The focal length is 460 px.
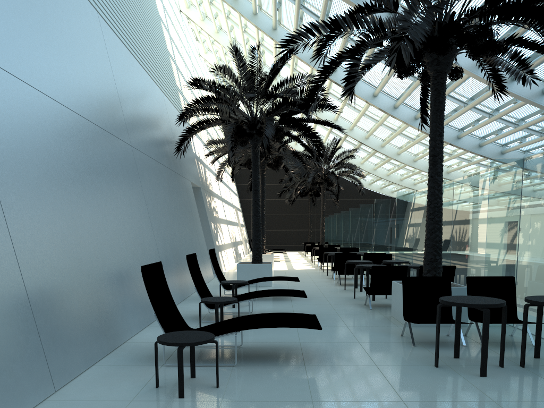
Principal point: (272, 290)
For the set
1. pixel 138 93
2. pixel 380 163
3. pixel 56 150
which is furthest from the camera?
pixel 380 163

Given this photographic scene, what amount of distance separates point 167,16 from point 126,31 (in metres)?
9.32

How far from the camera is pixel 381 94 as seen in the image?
18.7 meters

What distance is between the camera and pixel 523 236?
717cm

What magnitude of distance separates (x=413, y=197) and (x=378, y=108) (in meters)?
7.71

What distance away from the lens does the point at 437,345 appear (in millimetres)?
5205

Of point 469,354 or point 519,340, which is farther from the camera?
point 519,340

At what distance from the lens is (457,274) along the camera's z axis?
9.78m

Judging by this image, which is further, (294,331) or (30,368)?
(294,331)

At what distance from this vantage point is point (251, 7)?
721 inches

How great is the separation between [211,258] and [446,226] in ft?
17.1

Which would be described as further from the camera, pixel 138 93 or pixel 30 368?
pixel 138 93

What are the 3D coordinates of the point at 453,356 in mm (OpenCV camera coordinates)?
(2212, 802, 5630)

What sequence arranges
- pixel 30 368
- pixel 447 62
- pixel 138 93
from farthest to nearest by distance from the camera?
pixel 138 93, pixel 447 62, pixel 30 368

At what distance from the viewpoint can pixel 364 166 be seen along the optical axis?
30.9 metres

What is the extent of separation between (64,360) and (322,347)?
3.14 m

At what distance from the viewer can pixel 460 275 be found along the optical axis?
9.64 metres

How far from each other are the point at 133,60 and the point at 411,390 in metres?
10.1

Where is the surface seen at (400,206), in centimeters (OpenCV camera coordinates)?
(356, -232, 1284)

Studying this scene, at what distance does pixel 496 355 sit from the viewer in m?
5.74

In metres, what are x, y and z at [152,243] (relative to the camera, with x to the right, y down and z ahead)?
(-2.32, -0.92, 9.01)

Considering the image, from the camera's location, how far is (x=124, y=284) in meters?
6.96

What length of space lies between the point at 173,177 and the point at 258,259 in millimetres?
3296
